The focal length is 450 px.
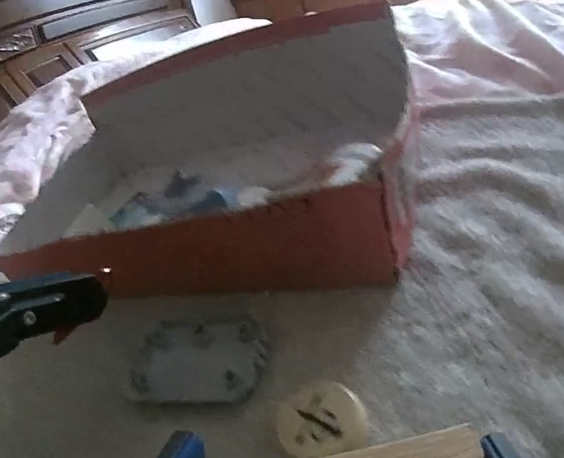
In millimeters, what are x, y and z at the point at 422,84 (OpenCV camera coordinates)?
(113, -126, 347)

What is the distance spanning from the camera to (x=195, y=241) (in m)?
0.197

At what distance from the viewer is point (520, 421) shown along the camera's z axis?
0.386ft

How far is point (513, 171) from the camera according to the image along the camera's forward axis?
0.712ft

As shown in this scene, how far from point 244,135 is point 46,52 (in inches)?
48.63

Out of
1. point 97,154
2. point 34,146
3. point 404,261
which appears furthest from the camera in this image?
point 34,146

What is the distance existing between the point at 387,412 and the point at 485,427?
3.4 centimetres

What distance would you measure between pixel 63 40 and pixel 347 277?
4.964 ft

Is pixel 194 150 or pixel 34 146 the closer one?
pixel 194 150

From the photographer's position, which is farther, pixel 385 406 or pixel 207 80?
pixel 207 80

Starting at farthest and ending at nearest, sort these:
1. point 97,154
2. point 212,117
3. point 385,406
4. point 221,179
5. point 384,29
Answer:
1. point 97,154
2. point 212,117
3. point 221,179
4. point 384,29
5. point 385,406

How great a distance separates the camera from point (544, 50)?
32.9 centimetres

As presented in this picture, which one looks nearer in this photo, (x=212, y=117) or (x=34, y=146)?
(x=212, y=117)

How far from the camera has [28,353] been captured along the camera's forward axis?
0.817 feet

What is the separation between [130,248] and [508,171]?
0.663 ft

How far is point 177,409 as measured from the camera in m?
0.171

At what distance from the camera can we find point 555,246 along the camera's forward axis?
16.9 cm

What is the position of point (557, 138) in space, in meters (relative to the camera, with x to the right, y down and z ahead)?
(0.167, -0.066, 0.234)

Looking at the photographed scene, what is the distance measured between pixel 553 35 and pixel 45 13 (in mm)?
1490

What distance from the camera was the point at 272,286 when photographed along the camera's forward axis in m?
0.205

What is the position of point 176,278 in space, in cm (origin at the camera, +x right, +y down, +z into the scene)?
(-5.4, 2.3, 22.0)

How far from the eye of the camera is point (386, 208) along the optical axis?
166 mm

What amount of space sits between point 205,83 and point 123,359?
0.712 feet
